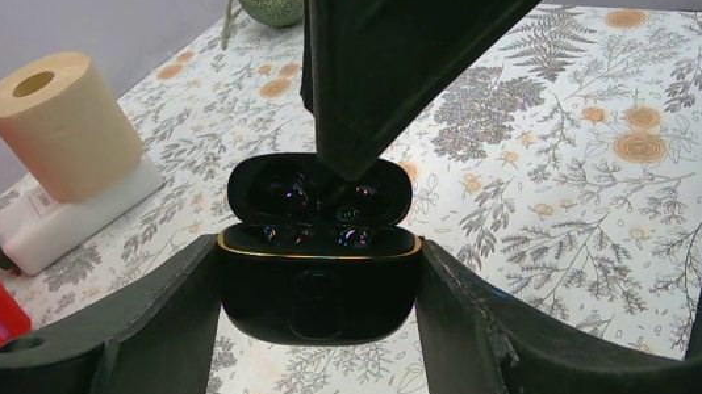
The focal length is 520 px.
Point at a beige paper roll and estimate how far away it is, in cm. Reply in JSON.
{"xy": [54, 110], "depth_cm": 44.5}
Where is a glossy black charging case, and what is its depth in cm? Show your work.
Location: (317, 264)
Edge pixels: (217, 249), (420, 249)
Apparent span = 420 − 217 = 203 px
Real span ≈ 5.2 cm
Distance from the camera = focal length × real span / apparent span = 520 × 5.2 / 203 = 13.3 cm
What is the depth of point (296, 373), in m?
0.367
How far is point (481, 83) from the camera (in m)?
0.551
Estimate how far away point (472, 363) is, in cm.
8.8
